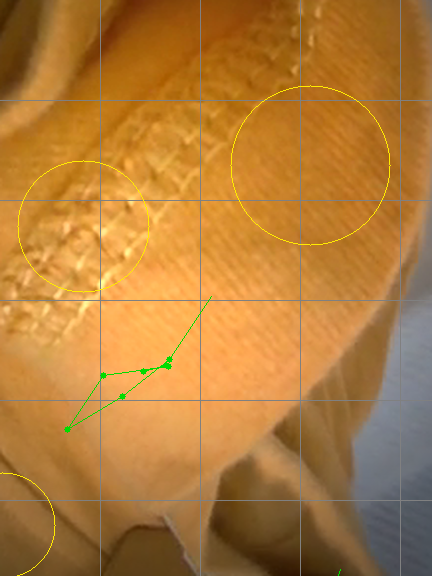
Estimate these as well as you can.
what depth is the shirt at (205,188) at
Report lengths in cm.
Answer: 6.4 centimeters.
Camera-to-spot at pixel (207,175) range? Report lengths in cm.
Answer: 6.3 centimeters.
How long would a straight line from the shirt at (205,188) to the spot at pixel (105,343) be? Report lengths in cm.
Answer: 1.6 centimeters.
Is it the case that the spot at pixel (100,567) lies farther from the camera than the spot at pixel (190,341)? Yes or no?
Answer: Yes.
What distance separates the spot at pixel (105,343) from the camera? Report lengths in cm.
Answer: 6.7 centimeters.
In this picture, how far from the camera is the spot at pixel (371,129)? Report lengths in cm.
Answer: 6.3 centimeters.
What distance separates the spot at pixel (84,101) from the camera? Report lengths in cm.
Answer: 6.2 centimeters.
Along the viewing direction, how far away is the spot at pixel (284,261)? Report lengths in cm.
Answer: 6.5 centimeters.
